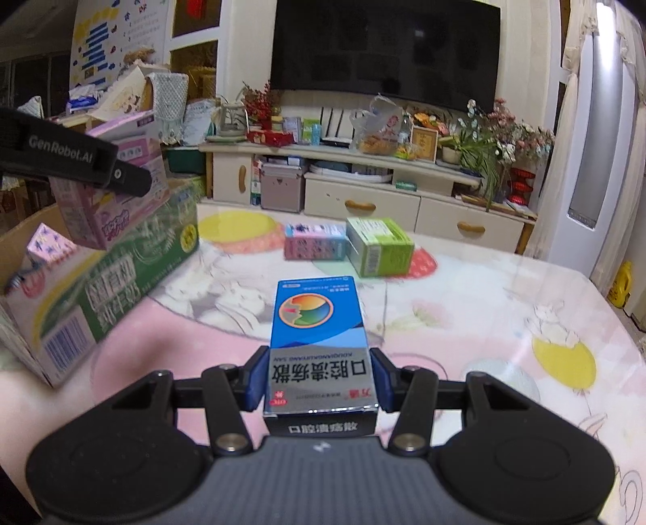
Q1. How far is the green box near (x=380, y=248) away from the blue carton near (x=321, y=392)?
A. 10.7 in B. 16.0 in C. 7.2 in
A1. A.

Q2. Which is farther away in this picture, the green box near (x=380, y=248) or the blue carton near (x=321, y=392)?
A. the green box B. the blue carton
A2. A.

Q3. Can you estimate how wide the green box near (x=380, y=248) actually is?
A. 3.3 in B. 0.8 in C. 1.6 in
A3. A.

